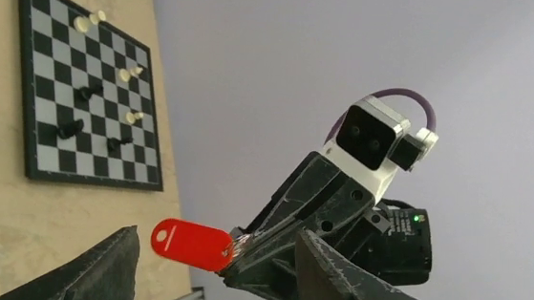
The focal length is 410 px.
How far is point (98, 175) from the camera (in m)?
0.675
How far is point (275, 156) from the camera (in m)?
0.879
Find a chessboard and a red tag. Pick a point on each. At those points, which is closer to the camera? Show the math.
Chessboard: at (87, 74), depth ≈ 69.3 cm
Red tag: at (194, 244), depth ≈ 21.7 cm
Depths: 21.7 < 69.3
Closer to the camera: red tag
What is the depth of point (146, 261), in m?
0.779
